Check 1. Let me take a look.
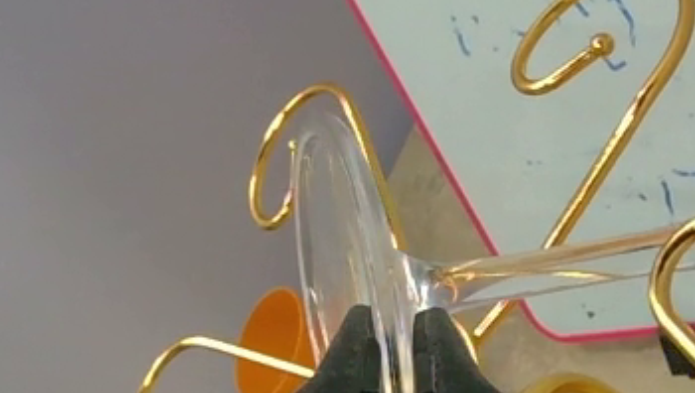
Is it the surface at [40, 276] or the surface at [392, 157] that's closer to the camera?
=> the surface at [40, 276]
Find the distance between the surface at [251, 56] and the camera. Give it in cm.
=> 82.0 centimeters
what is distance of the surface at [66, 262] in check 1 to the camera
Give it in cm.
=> 78.0 centimeters
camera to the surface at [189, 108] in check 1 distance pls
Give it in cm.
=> 80.4 centimeters
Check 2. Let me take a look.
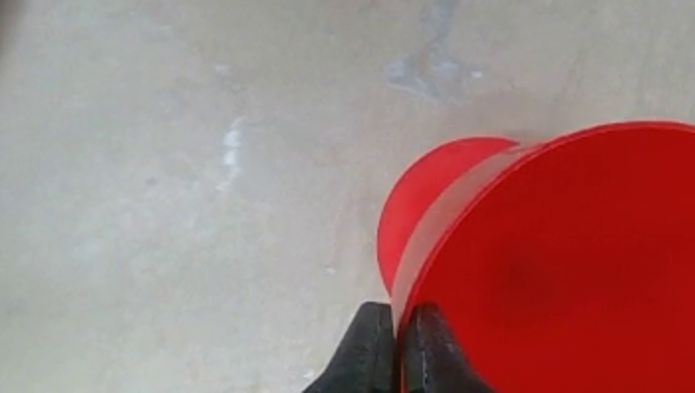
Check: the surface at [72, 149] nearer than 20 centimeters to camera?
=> no
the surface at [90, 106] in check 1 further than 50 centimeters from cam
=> yes
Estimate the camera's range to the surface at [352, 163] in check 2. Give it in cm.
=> 34.1 centimeters
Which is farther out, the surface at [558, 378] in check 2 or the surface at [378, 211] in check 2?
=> the surface at [378, 211] in check 2
